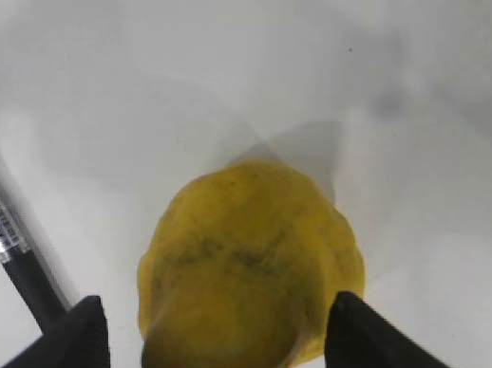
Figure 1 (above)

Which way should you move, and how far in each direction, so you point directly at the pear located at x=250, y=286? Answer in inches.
Right: 0.3 inches and up: 0.4 inches
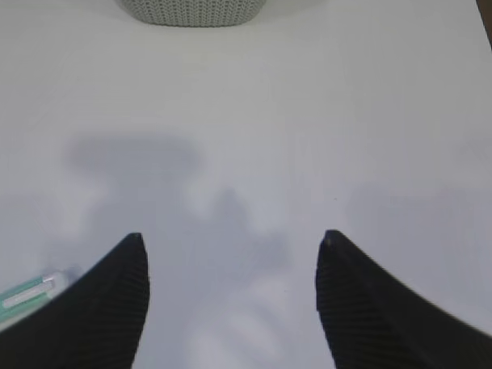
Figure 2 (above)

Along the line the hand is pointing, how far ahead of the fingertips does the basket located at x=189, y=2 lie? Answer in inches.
9.3 inches
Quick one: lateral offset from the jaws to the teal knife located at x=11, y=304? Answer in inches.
Left: 5.2 inches
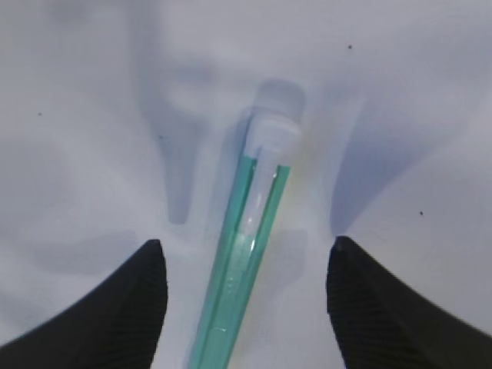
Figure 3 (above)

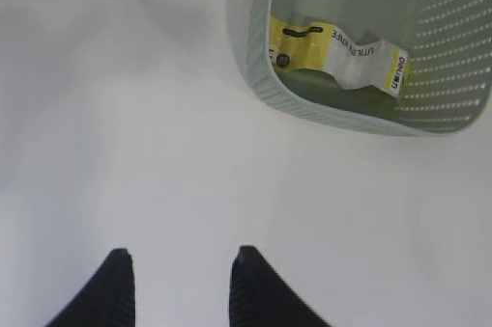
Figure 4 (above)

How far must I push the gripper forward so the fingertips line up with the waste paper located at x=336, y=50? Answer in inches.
10.2 inches
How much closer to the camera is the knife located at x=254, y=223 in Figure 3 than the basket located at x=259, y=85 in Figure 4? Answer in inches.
8.4 inches
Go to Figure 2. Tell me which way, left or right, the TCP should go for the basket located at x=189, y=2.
Left
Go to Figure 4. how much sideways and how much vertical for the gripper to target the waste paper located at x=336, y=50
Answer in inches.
Right: 4.8 inches and up: 0.1 inches
